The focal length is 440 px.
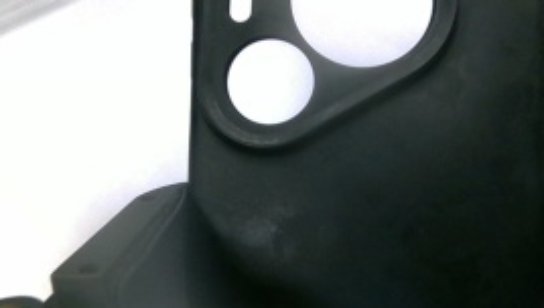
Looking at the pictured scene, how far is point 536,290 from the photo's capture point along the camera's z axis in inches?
2.82

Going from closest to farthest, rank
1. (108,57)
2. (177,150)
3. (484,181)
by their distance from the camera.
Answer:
(484,181) → (177,150) → (108,57)

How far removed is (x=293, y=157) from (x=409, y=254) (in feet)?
0.086

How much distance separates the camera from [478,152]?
72mm

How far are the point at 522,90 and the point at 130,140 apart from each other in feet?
0.602

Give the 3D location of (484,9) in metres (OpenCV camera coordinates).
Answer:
(0.036, -0.025, 0.073)

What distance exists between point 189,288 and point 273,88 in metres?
0.156

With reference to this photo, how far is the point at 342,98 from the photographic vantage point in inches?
2.97

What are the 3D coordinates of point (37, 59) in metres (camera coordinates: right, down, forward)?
(-0.128, -0.052, 0.263)

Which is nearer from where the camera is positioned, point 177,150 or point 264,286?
point 264,286

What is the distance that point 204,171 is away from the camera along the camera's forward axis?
8.5 centimetres

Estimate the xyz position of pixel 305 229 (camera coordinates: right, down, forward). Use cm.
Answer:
(0.6, 1.3, 7.7)

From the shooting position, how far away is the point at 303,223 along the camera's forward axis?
7.7 centimetres

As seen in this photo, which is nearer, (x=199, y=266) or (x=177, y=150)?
(x=199, y=266)

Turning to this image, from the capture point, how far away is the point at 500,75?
0.072 metres

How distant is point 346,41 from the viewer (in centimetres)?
23.8

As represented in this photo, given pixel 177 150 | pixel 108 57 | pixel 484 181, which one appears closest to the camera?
pixel 484 181

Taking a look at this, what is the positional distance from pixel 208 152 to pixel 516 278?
0.198ft

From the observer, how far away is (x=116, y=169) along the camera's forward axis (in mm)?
211

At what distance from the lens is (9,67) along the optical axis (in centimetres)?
26.2

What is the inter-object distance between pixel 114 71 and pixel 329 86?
0.199m

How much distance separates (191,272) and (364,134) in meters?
0.041
